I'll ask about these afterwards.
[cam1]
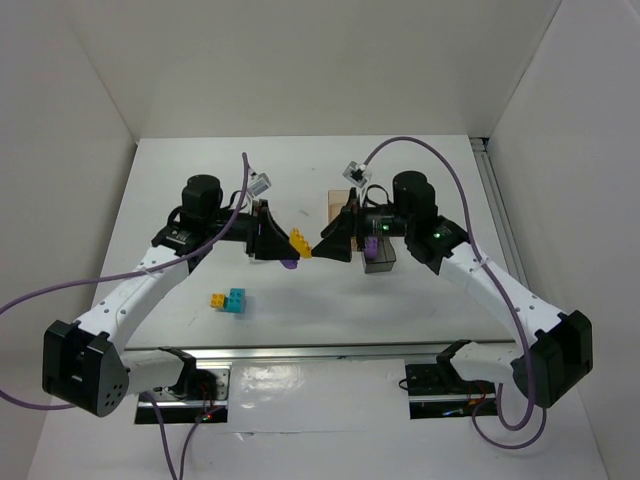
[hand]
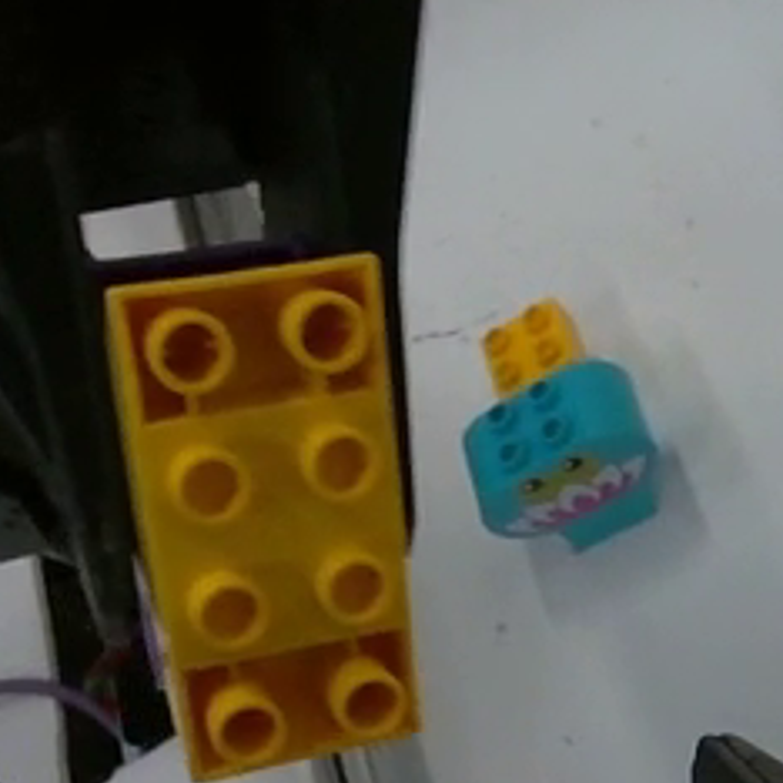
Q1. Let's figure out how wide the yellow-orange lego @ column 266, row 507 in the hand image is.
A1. around 3.2 cm

